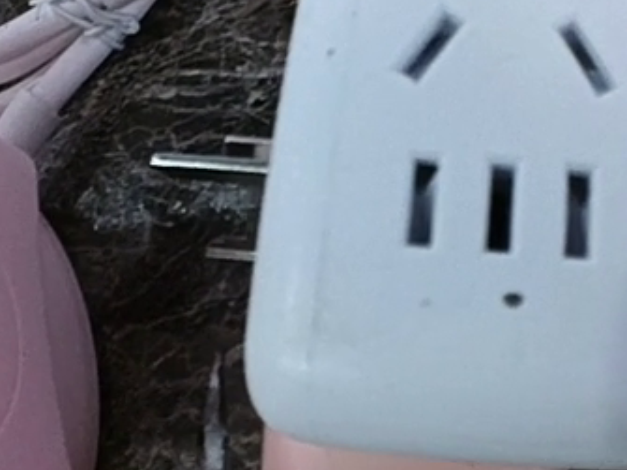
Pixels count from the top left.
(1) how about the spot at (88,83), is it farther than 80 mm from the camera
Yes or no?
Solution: Yes.
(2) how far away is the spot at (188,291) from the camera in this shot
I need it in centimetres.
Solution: 11.6
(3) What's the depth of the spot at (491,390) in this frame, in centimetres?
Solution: 4.7
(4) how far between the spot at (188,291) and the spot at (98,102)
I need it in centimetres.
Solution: 4.6
